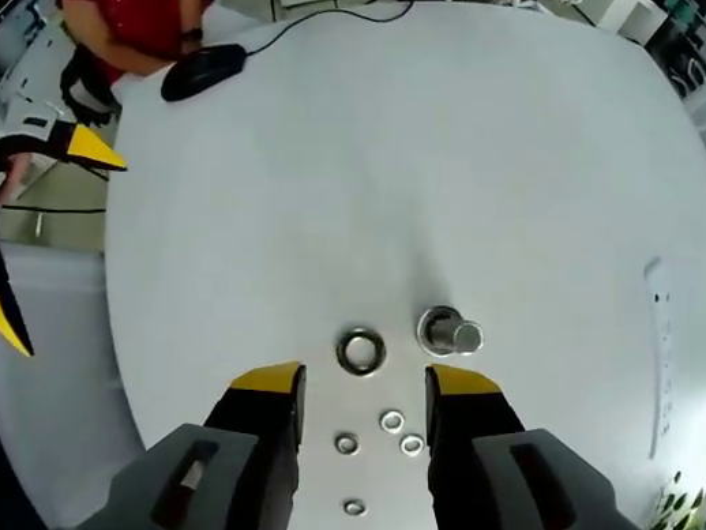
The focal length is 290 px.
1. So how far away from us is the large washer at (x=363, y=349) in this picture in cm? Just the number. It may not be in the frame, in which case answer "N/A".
20.1
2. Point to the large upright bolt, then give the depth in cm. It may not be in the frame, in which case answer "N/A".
(x=450, y=331), 14.7 cm
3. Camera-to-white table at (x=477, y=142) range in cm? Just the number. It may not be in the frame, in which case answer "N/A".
23.8
